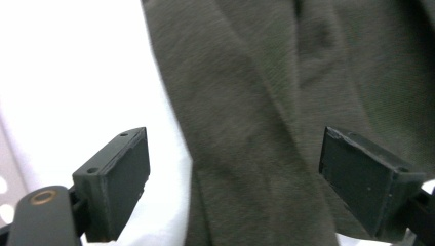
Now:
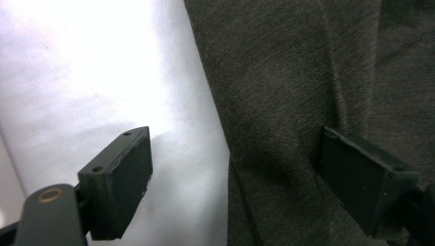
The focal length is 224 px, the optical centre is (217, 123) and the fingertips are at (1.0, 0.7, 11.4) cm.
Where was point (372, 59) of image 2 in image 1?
[297, 82]
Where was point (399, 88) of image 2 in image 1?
[321, 103]
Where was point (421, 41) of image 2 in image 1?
[332, 68]
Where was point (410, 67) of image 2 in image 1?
[328, 87]
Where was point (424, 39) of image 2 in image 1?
[334, 66]
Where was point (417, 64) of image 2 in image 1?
[332, 84]
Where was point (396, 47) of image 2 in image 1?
[312, 73]
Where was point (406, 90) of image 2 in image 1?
[326, 104]
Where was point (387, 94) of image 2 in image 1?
[312, 108]
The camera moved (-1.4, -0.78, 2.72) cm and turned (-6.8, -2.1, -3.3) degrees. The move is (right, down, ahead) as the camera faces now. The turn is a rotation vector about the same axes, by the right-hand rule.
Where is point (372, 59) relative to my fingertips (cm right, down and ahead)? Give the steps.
In image 1: (297, 82)
Lens distortion: small
Corrected for the turn = (297, 82) rotated by (6.8, 2.1, 3.3) degrees = (312, 58)
Parallax in x = 312 - 372 = -60 px
Pixels from centre = 312 - 217 = 95 px
Depth = (focal length · move right - pixels from centre · move ahead) / parallax = (224 · (-1.4) - 95 · 2.72) / (-60) = (-313.6 - 258.4) / (-60) = -572 / (-60) = 9.5 cm
Right of the camera = (x - centre x) · depth / focal length = (372 - 217) · 9.5 / 224 = 6.6 cm
Down from the camera = (y - centre y) · depth / focal length = (59 - 123) · 9.5 / 224 = -2.7 cm
From the fingertips = (right, down, depth) - fingertips = (6.6, -2.7, 9.5) - (1.0, 0.7, 11.4) = (5.6, -3.4, -1.9) cm
Would closing now pinch that exact spot? no
